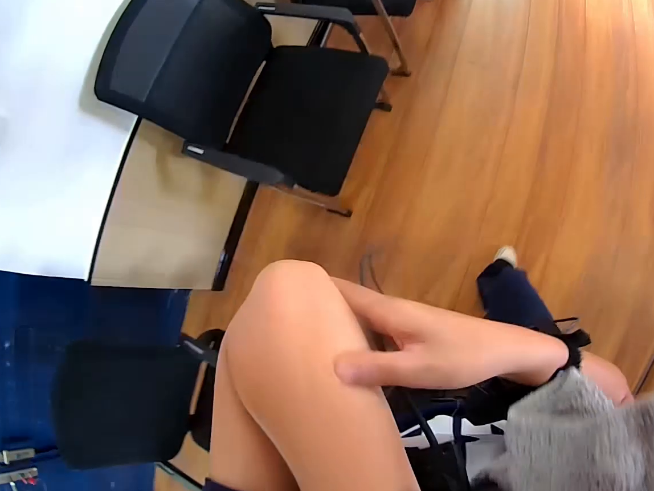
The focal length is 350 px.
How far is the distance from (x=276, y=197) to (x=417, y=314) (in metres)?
1.361

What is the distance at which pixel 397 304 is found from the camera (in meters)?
0.209

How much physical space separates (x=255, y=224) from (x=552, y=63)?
5.011 feet

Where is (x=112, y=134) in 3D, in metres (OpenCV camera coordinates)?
(-0.653, -0.316, 0.873)

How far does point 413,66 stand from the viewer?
4.583ft

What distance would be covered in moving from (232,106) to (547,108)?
1238 millimetres

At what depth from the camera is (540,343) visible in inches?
7.80

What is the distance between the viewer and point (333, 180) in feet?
3.409

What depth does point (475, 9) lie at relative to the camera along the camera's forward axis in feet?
4.135

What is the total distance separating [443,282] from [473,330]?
115.1 centimetres

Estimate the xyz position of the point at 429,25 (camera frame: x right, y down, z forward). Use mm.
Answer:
(472, -1023, 1361)

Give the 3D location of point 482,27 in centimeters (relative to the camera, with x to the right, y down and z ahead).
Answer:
(70.4, -98.7, 126.1)

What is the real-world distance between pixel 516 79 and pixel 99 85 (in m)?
1.525

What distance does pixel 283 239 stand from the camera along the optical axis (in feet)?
4.926

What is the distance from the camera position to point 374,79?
3.297 ft

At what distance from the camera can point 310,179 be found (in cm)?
105.1

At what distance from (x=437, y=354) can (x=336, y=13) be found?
102.1 cm

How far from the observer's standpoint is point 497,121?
1.235 m
